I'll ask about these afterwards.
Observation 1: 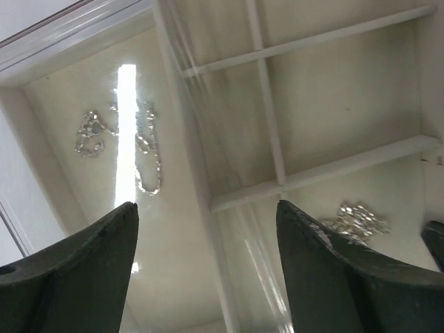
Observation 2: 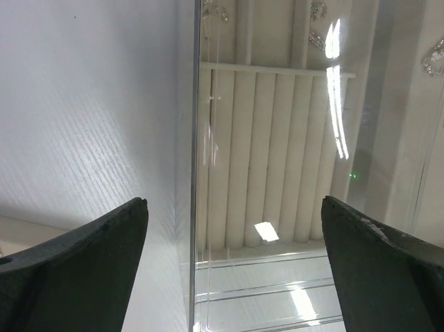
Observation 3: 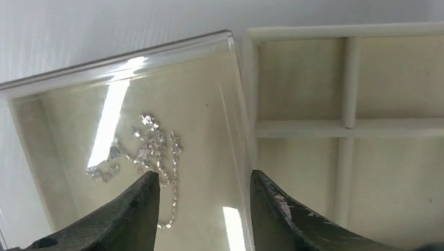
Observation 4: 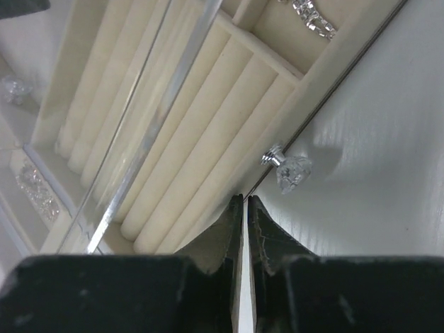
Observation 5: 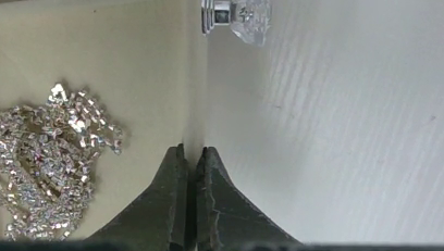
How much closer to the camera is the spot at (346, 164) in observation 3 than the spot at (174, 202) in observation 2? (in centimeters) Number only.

7.8

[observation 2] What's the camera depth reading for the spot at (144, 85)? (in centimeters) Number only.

21.1

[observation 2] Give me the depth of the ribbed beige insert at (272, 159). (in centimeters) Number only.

24.3

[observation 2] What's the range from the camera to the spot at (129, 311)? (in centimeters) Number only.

26.2

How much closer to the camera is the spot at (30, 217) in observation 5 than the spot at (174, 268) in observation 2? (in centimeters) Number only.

9.3

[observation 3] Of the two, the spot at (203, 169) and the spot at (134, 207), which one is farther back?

spot at (203, 169)

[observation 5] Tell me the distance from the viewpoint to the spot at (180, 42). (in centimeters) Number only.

14.4

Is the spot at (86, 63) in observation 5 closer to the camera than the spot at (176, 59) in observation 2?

Yes.

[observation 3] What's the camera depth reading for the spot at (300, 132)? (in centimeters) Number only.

15.7

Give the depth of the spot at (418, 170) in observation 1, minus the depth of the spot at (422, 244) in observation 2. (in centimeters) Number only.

9.7

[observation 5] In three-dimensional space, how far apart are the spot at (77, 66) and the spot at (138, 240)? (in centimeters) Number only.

8.7

